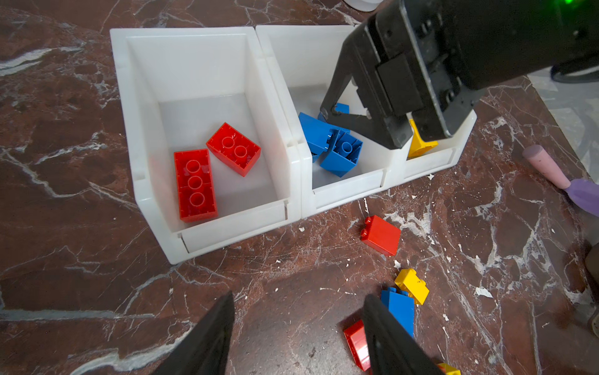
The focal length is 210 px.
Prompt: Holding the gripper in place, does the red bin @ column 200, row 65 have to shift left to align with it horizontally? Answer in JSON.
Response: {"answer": false}

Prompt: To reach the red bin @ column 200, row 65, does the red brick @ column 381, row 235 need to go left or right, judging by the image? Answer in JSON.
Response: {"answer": "left"}

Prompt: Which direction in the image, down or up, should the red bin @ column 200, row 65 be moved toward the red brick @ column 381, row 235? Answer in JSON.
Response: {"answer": "down"}

